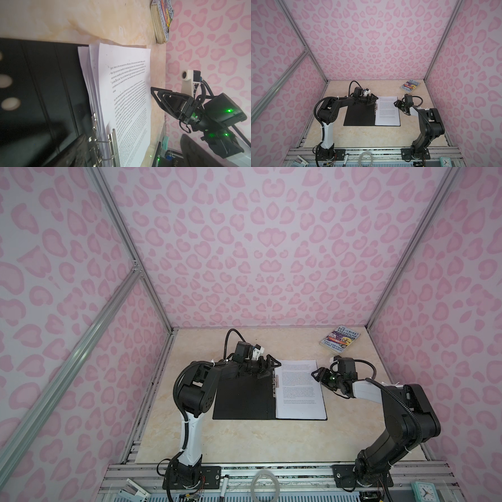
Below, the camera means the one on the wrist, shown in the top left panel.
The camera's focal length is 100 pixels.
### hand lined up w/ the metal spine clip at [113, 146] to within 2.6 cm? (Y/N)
N

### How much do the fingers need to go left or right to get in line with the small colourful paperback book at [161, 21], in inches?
Right: 3.9 in

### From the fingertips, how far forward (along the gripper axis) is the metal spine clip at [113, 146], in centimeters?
Roughly 2.3 cm

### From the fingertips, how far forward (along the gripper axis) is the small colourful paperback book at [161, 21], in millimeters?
Roughly 306 mm

